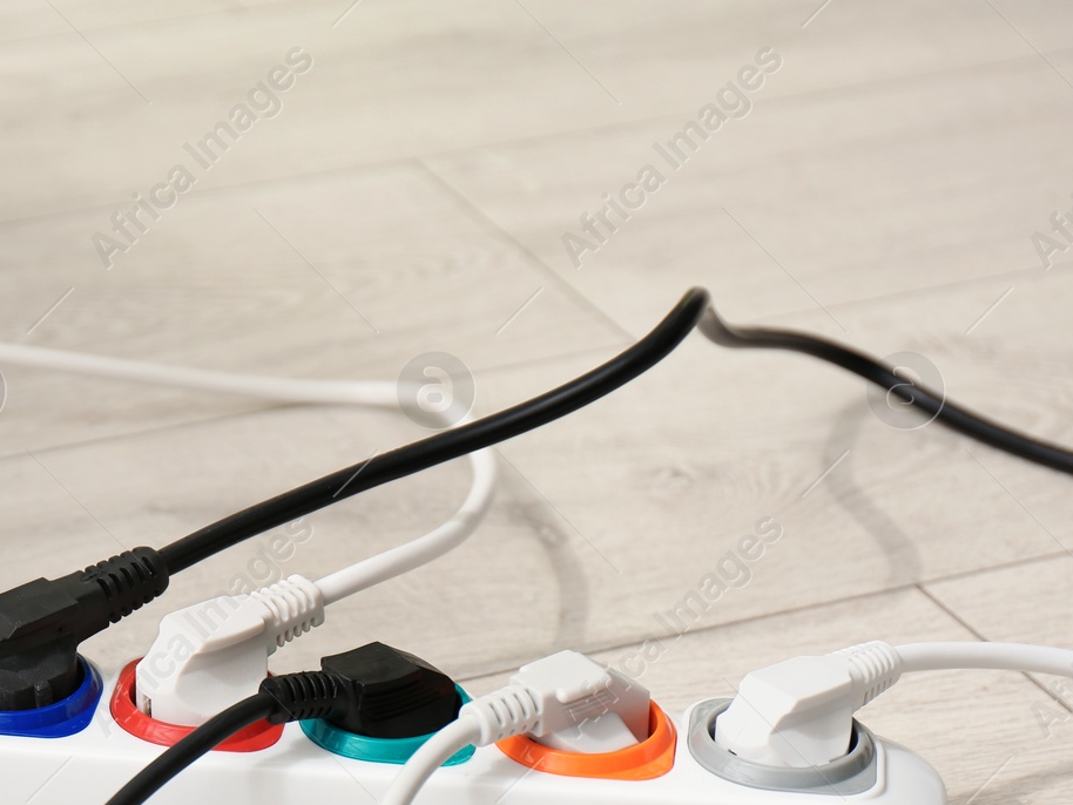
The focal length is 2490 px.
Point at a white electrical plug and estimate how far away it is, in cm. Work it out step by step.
Position in the image: (805, 707)
Endpoints: (719, 745), (899, 660)
Size in the image = sqrt((899 - 719)^2 + (745 - 660)^2) = 199 px
Actual size: about 5.3 cm
Depth = focal length * actual size / size in the image = 2490 * 5.3 / 199 = 66.3 cm
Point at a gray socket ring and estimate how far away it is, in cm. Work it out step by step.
Position in the image: (783, 776)
Endpoints: (686, 742), (875, 778)
Size in the image = sqrt((875 - 686)^2 + (778 - 742)^2) = 192 px
Actual size: about 5.2 cm
Depth = focal length * actual size / size in the image = 2490 * 5.2 / 192 = 67.4 cm
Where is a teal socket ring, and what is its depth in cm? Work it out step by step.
Position in the image: (373, 744)
Endpoints: (305, 735), (474, 750)
Size in the image = sqrt((474 - 305)^2 + (750 - 735)^2) = 170 px
Actual size: about 4.6 cm
Depth = focal length * actual size / size in the image = 2490 * 4.6 / 170 = 67.4 cm
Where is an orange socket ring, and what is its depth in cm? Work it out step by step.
Position in the image: (602, 763)
Endpoints: (511, 759), (676, 748)
Size in the image = sqrt((676 - 511)^2 + (759 - 748)^2) = 165 px
Actual size: about 4.4 cm
Depth = focal length * actual size / size in the image = 2490 * 4.4 / 165 = 66.4 cm
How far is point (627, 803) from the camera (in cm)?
66.1
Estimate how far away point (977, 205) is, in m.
1.13
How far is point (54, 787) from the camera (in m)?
0.68
